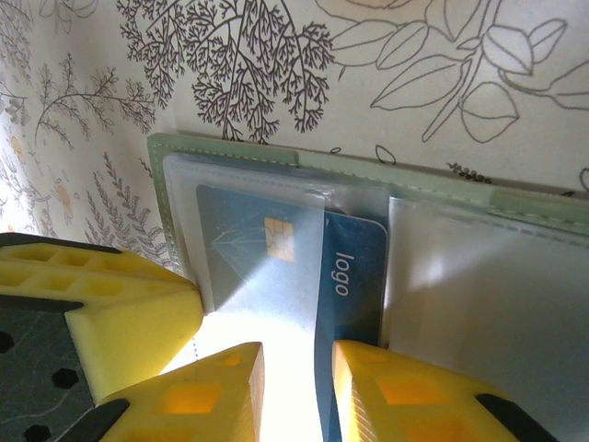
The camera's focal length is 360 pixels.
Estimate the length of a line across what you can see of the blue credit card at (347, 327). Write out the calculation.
True span ≈ 1.7 cm
Endpoints: (315, 325), (380, 331)
Apparent span = √((380 - 315)² + (331 - 325)²) = 65 px
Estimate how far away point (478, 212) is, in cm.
6.5
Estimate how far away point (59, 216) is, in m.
0.22
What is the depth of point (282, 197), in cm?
8.7
